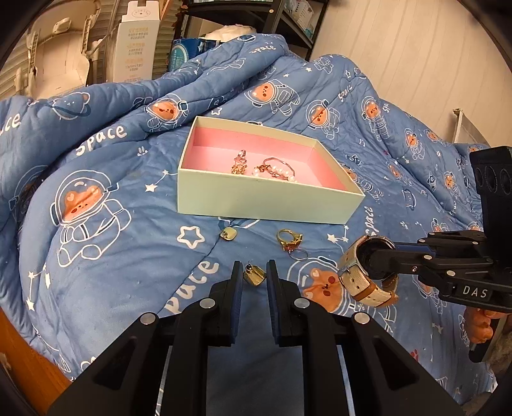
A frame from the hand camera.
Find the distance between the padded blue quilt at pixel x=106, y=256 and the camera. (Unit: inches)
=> Its depth is about 4.4 in.
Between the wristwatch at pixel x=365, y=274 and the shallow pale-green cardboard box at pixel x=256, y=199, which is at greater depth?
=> Probably the shallow pale-green cardboard box.
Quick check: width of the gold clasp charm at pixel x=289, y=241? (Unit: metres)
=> Around 0.023 m across.
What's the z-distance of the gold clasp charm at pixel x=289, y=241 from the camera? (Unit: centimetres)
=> Roughly 18.8 cm.
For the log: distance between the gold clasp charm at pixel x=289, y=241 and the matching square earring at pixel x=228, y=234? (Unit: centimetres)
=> Somewhere around 6.0 cm.
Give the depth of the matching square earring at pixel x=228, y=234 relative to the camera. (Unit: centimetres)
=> Somewhere near 17.5 cm.
